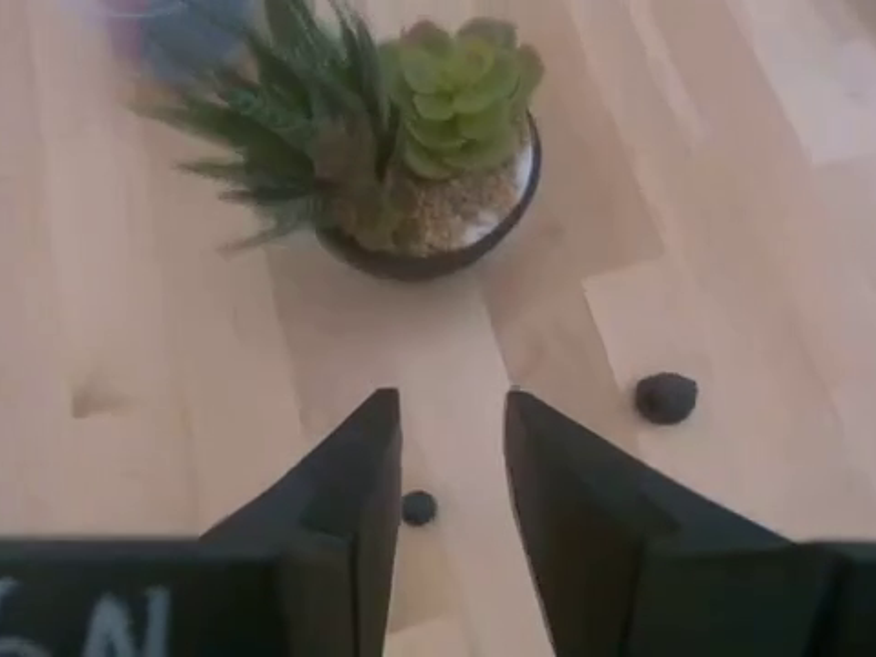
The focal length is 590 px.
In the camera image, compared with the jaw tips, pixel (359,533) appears lower.
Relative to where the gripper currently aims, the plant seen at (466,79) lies 0.5in to the right and 2.6in up.
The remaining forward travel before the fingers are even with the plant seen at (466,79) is 5.4in.
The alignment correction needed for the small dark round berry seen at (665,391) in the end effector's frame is 4.0in to the right and 2.3in down.
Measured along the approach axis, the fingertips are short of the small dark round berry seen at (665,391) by 5.1in.
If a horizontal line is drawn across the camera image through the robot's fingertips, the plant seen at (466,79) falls above it.
